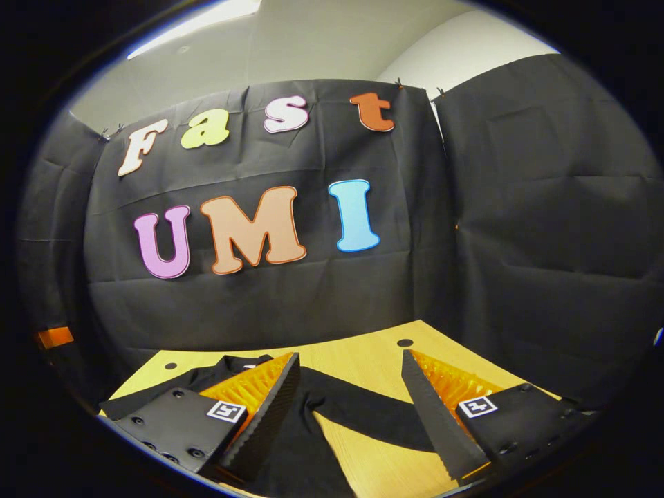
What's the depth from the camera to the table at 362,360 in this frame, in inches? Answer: Close to 22.5in.
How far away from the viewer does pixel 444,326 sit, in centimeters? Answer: It's 88.3cm away.
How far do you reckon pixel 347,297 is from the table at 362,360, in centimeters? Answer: About 27.6cm apart.
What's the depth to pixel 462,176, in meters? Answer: I'd say 0.826m.
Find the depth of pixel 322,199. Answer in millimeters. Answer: 807mm or so.
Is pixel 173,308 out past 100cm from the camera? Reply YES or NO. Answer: NO
